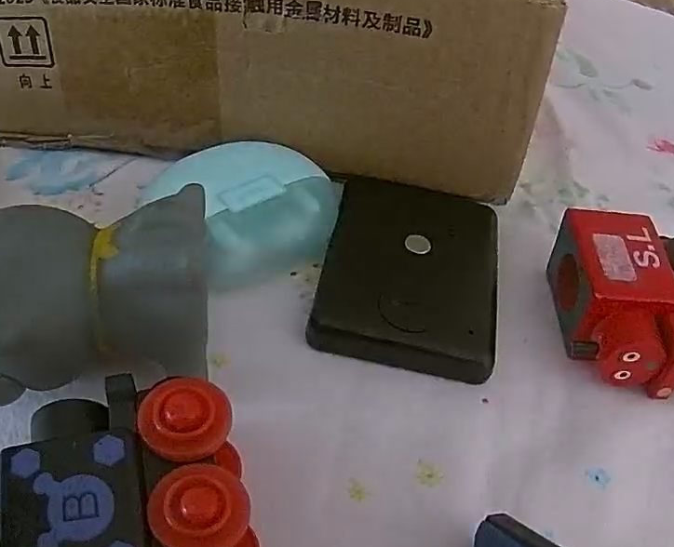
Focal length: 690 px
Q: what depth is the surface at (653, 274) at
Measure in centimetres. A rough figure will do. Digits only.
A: 18
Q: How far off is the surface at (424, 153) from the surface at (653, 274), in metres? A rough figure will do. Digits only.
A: 0.08
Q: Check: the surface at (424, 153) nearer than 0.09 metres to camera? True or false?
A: false
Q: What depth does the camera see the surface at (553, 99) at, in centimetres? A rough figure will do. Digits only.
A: 29
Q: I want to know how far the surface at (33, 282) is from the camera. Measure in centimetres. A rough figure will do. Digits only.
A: 14
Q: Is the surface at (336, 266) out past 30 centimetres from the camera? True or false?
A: false
